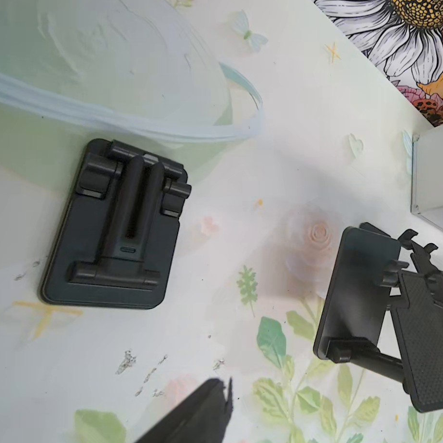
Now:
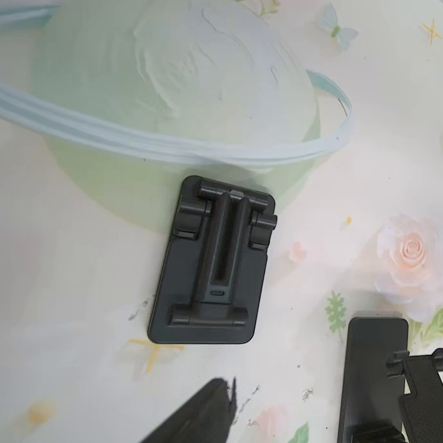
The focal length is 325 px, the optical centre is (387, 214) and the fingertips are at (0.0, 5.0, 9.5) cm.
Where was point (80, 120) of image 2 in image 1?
out of view
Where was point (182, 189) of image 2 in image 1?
[86, 151]
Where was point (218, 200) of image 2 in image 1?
[131, 161]
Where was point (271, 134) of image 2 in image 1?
[183, 114]
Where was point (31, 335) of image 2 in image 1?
out of view
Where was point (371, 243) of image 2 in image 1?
[281, 225]
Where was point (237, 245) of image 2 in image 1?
[150, 208]
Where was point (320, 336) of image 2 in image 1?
[231, 308]
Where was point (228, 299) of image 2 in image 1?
[140, 258]
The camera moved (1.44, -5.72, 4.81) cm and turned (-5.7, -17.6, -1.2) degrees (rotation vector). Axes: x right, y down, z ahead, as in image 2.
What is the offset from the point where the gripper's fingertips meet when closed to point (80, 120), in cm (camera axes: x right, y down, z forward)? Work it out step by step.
Match in image 1: out of view, so can't triangulate
Depth ≈ 21.8 cm
Right of the camera ≈ -20.6 cm
Down from the camera ≈ -5.9 cm
From the fingertips = (right, down, depth) − fingertips = (-20.6, -5.9, 21.8) − (0.0, 5.0, 9.5) = (-20.6, -10.9, 12.3) cm
Is that point where the fingertips would close? no
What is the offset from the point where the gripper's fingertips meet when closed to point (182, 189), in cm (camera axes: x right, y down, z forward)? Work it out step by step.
Match in image 1: (86, 151)
Lens distortion: small
Corrected for the turn = (86, 151) rotated by (5.7, 17.6, 1.2) degrees = (231, 128)
Disparity in y = 128 − 189 = -61 px
Pixels from centre = 128 − 214 = -86 px
Depth = (focal length × move down − pixels from centre × move ahead) ÷ disparity = (325 × (-5.72) − (-86) × 4.81) ÷ (-61) = (-1859 − (-413.66)) ÷ (-61) = -1445.34 ÷ (-61) = 23.7 cm
Right of the camera = (x − centre x) × depth ÷ focal length = (182 − 387) × 23.7 ÷ 325 = -14.9 cm
Down from the camera = (y − centre y) × depth ÷ focal length = (189 − 214) × 23.7 ÷ 325 = -1.8 cm
From the fingertips = (right, down, depth) − fingertips = (-14.9, -1.8, 23.7) − (0.0, 5.0, 9.5) = (-14.9, -6.8, 14.2) cm
Is that point where the fingertips would close? no
